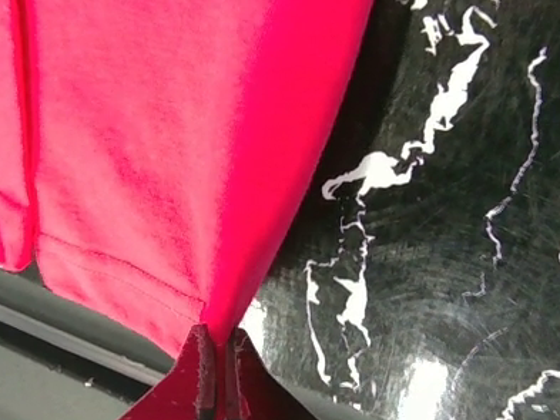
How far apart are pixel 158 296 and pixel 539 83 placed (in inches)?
4.33

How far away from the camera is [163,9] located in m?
0.14

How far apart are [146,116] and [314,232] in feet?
0.18

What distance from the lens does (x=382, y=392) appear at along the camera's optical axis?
0.17m

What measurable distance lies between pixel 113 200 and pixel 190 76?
1.76 inches

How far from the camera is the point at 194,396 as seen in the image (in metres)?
0.09

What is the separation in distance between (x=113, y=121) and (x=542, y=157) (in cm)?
10.6

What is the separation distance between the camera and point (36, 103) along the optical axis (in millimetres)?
162

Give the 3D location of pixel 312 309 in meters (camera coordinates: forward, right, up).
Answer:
(0.164, 0.009, -0.029)

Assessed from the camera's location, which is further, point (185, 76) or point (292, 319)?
point (292, 319)

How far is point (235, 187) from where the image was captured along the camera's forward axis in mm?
136

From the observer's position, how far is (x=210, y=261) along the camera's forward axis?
14.8cm

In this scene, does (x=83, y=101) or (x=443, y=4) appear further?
(x=83, y=101)

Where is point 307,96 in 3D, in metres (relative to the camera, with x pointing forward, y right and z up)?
(0.124, 0.006, 0.024)

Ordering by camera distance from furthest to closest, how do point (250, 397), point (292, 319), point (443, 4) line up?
point (292, 319) → point (443, 4) → point (250, 397)

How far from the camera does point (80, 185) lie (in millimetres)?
164

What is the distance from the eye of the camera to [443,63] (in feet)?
0.41

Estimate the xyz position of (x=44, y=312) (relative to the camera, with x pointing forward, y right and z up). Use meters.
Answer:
(0.216, -0.096, -0.041)

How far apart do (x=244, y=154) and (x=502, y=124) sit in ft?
0.18

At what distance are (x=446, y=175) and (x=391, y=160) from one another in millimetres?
13

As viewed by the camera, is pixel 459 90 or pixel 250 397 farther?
pixel 459 90

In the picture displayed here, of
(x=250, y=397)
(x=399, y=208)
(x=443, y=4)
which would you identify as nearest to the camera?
(x=250, y=397)

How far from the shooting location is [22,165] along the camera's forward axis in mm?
169
